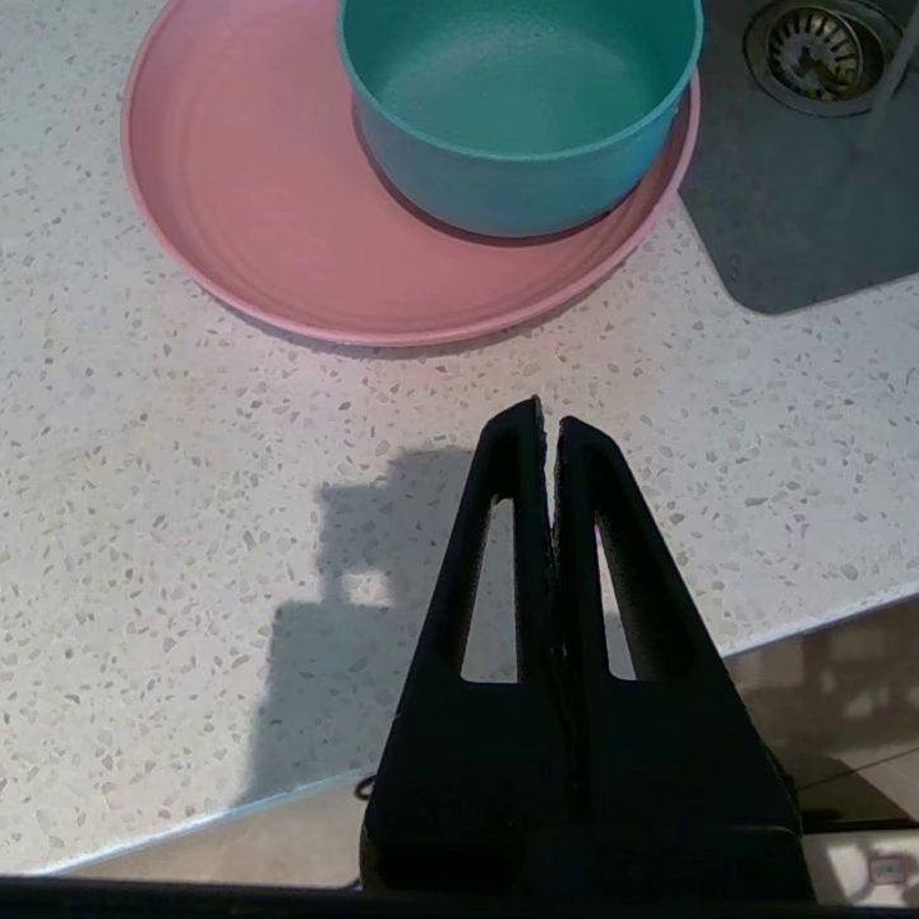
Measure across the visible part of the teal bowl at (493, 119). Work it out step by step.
Physical size ~ 9.4 cm
Opposite edges: (356, 119), (673, 119)
Size in pixels = 673 - 356 = 317 px
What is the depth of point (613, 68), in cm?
28.7
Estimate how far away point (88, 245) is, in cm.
29.6
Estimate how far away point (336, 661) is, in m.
0.245
